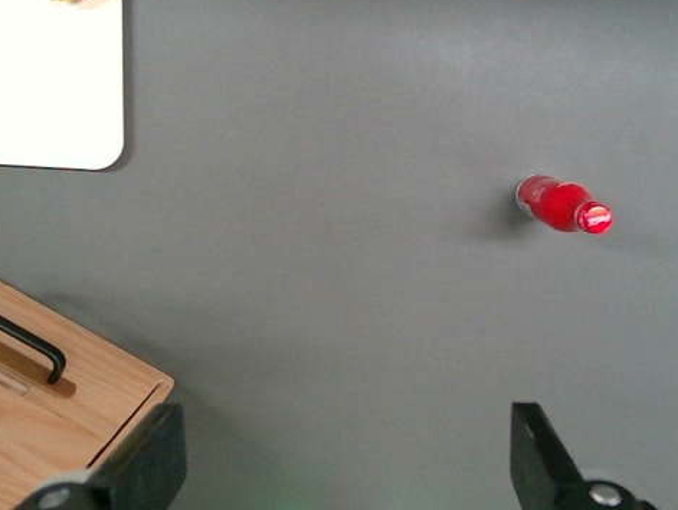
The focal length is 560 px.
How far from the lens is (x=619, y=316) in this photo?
2.204ft

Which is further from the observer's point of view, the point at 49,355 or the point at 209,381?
the point at 209,381

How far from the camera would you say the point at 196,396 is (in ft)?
2.332

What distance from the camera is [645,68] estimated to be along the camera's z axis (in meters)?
0.608

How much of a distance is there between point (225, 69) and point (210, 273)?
237 millimetres

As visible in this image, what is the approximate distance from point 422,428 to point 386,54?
46.3 centimetres

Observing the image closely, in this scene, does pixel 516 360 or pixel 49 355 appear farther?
pixel 516 360

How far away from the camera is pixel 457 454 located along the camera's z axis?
720 mm

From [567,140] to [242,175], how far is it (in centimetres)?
38.3

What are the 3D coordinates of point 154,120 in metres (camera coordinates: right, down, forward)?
(-0.209, -0.154, 0.638)

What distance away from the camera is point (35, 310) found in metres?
0.658

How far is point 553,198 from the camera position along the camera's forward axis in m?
0.540

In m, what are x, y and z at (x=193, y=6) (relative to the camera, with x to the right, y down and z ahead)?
(-0.161, -0.276, 0.610)

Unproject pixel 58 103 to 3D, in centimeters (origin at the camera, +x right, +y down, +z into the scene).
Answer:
(-31.9, -17.4, 64.2)

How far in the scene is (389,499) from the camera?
736 millimetres

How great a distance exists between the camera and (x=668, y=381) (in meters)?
0.689

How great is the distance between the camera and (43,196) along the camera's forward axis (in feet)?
2.172

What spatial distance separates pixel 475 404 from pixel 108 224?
499mm

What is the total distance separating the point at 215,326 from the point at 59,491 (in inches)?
23.48

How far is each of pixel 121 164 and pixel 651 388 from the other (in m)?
0.708

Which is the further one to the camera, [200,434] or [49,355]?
[200,434]
